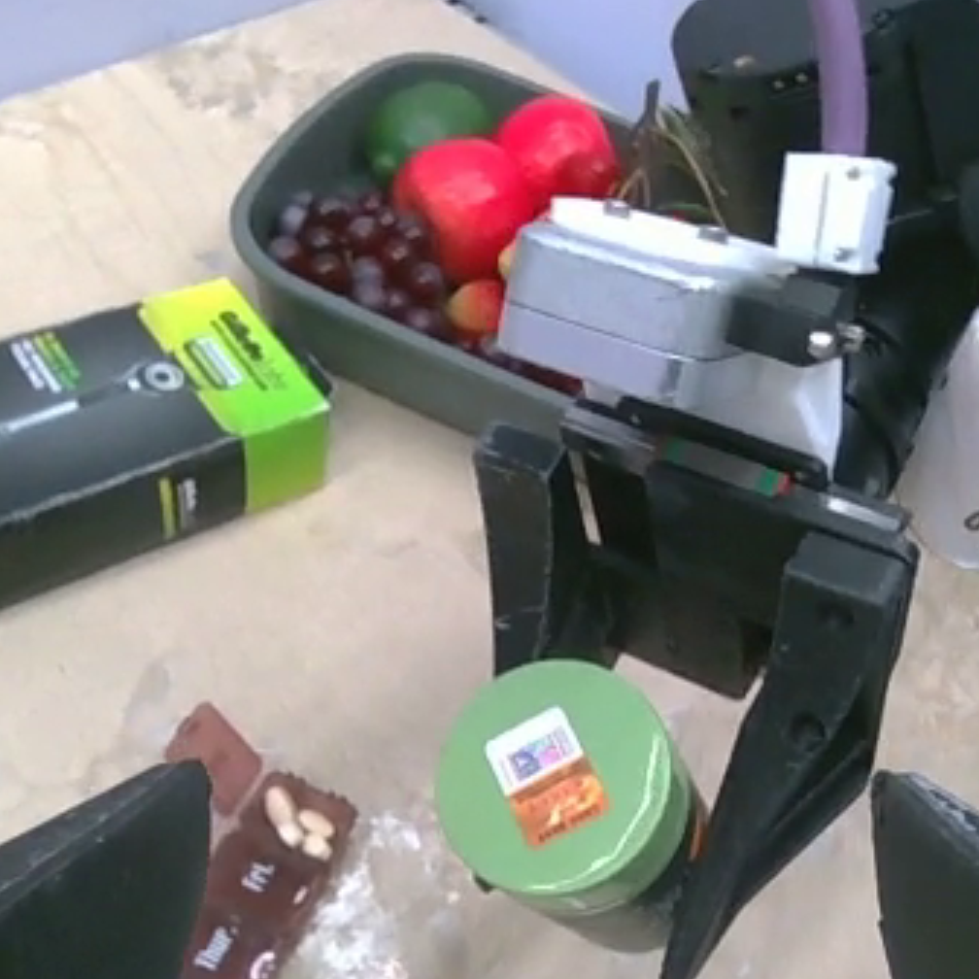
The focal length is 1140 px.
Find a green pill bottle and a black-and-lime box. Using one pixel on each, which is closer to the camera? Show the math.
Green pill bottle: pixel (569, 805), depth ≈ 22.5 cm
Black-and-lime box: pixel (27, 461), depth ≈ 45.6 cm
Comparison: 22.5 < 45.6
Closer: green pill bottle
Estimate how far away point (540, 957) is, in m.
0.442
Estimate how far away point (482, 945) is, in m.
0.440
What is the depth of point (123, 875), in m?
0.120
